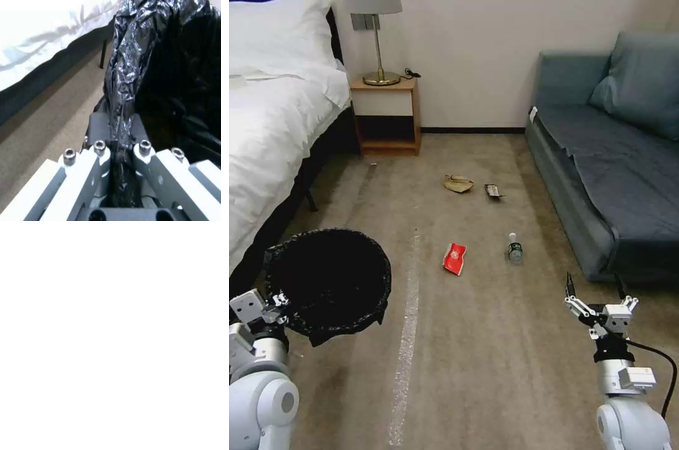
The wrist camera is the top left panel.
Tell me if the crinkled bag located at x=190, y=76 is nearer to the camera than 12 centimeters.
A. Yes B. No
B.
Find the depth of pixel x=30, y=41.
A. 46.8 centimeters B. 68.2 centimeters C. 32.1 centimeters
C.
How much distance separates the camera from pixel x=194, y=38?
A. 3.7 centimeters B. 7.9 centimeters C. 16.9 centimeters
C.
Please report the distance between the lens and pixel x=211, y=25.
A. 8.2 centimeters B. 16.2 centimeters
B.
